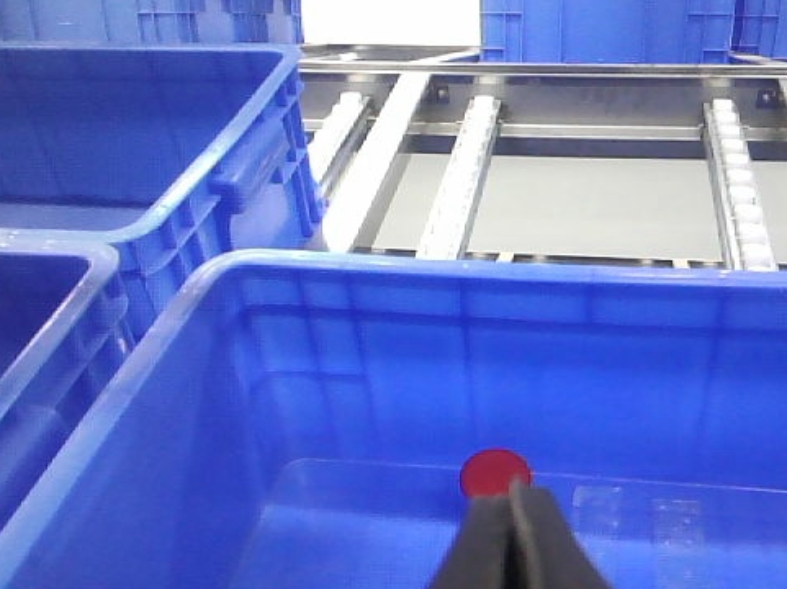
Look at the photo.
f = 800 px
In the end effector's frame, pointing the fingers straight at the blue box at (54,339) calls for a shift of 22 centimeters to the left and 7 centimeters down.
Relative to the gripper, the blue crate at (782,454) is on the right.
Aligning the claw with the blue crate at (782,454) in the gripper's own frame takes 17 centimeters to the right and 17 centimeters down.
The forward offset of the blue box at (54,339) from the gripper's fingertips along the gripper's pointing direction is 27 centimeters.
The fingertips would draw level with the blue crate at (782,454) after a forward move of 33 centimeters.
